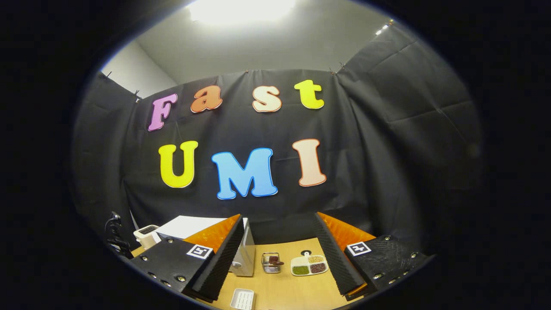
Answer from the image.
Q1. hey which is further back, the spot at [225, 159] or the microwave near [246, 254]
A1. The spot at [225, 159] sits farther back.

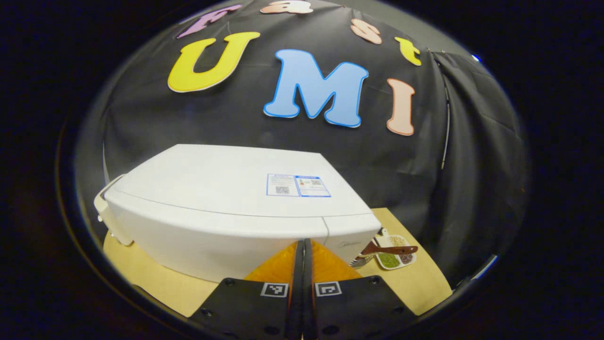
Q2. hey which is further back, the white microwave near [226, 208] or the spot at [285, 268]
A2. The white microwave near [226, 208] sits farther back.

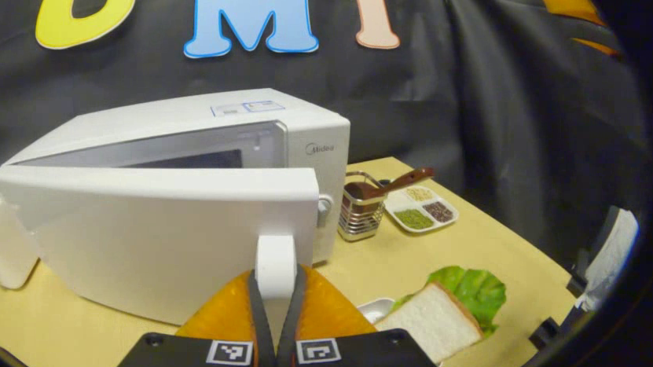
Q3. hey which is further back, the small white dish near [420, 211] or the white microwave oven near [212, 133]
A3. The small white dish sits farther back.

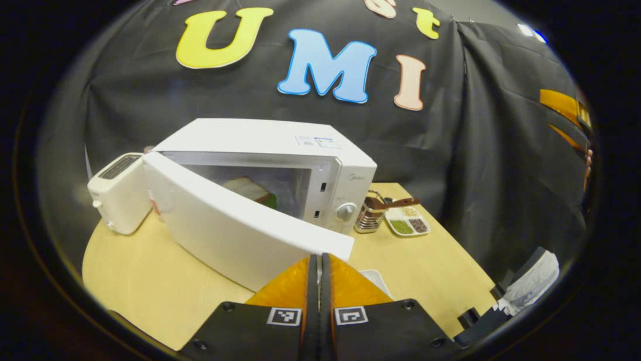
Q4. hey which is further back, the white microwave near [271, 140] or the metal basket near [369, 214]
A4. The metal basket sits farther back.

